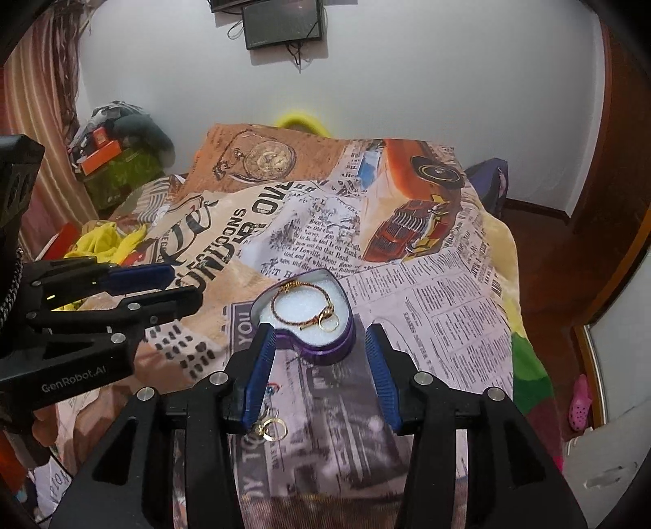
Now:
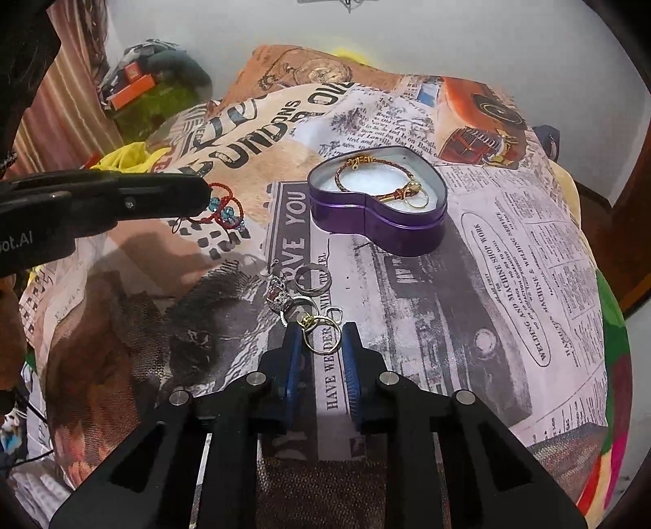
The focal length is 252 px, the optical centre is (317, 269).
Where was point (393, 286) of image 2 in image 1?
[311, 391]
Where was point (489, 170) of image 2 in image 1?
[407, 265]
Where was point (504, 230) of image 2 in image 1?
[409, 329]
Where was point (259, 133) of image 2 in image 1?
[212, 257]
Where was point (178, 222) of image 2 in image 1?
[162, 346]
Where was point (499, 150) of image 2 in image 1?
[425, 232]
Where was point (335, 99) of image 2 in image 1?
[274, 206]
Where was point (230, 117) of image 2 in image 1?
[189, 226]
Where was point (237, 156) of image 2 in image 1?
[197, 284]
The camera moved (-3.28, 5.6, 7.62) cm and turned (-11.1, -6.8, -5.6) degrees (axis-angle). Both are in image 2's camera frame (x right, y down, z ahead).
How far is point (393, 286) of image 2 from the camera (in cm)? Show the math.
Match in image 1: (311, 391)
Lens distortion: too large to triangulate
Depth: about 14.1 cm
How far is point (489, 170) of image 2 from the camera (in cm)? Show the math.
Match in image 1: (407, 265)
Lens distortion: too large to triangulate
Depth: about 21.0 cm
